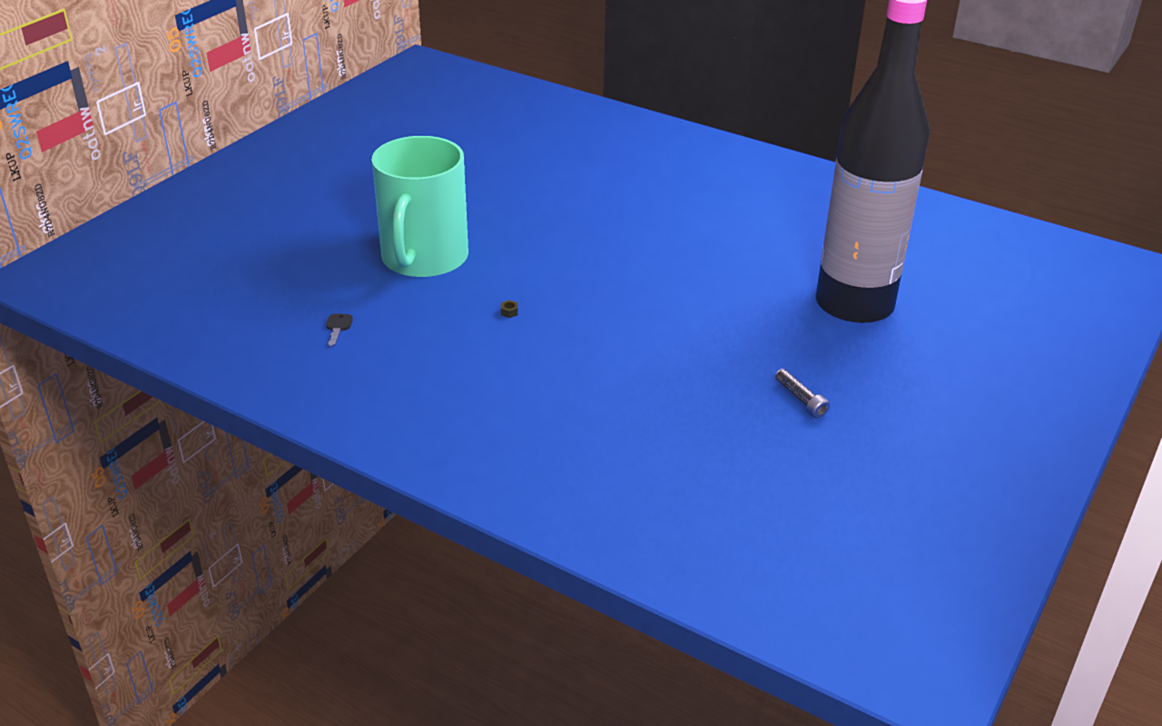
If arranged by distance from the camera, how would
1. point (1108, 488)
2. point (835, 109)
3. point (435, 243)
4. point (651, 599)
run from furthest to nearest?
1. point (835, 109)
2. point (1108, 488)
3. point (435, 243)
4. point (651, 599)

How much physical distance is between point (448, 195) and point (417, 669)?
2.829ft

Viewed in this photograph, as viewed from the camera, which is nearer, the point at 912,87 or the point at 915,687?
the point at 915,687

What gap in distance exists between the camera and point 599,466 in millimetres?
1015

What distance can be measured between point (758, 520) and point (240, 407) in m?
0.447

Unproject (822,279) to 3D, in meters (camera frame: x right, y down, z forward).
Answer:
(0.228, -0.079, 1.183)

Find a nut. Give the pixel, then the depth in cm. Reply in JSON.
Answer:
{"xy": [509, 309], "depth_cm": 117.5}

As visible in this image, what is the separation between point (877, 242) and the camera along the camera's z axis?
1.126 metres

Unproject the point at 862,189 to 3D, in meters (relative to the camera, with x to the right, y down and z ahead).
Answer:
(0.247, -0.152, 1.099)

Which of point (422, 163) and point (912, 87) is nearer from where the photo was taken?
point (912, 87)

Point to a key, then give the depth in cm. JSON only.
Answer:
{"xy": [338, 325], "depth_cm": 116.0}

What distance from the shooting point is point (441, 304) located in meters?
1.195

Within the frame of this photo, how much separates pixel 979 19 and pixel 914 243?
8.431ft

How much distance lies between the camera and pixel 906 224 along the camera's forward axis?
112.7cm

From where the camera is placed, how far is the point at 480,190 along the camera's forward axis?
1.371 metres

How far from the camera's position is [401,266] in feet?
3.929

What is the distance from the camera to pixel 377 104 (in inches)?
60.44

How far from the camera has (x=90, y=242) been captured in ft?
4.183

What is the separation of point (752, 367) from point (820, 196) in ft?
1.071
